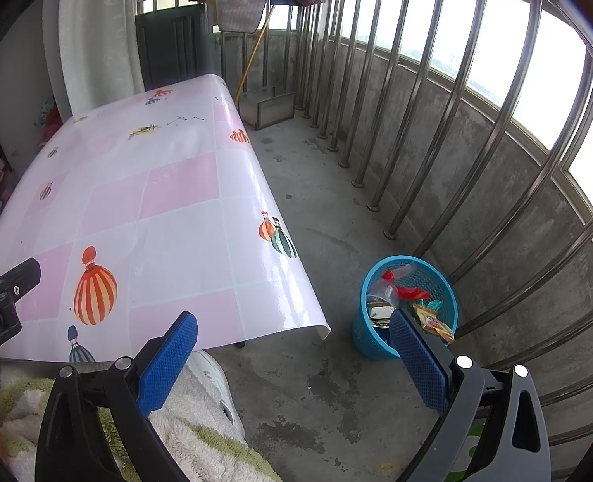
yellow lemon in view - No
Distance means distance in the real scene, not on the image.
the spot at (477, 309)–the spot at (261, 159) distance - 1088 mm
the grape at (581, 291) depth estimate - No grape in this image
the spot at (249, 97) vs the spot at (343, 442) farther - The spot at (249, 97)
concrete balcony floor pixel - (333, 208)
